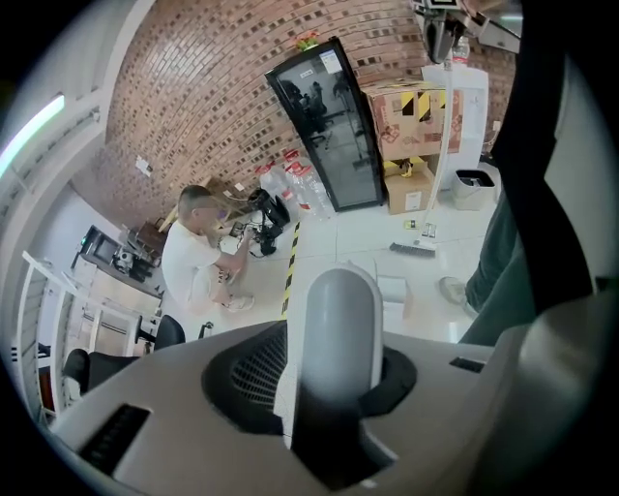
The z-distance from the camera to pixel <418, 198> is 2.5 ft.
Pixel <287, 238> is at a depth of 4.0 ft.
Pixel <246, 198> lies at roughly 5.2 ft from the camera.
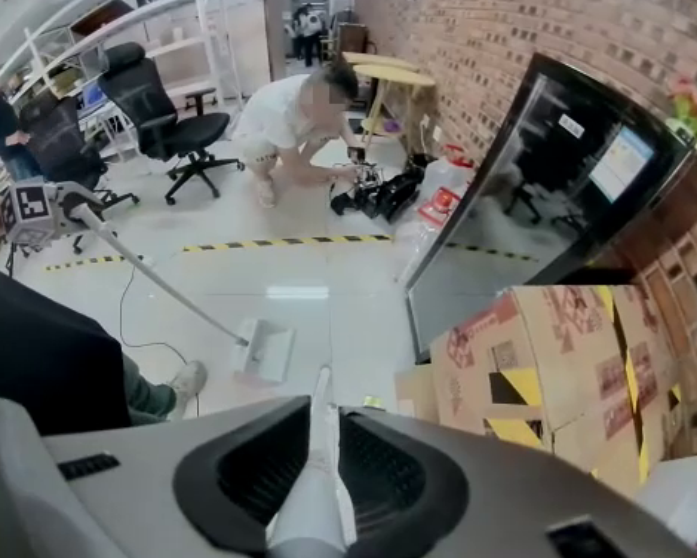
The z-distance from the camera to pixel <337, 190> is 4.7 ft.
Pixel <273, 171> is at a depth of 5.0 ft.
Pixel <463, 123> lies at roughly 3.4 ft from the camera.
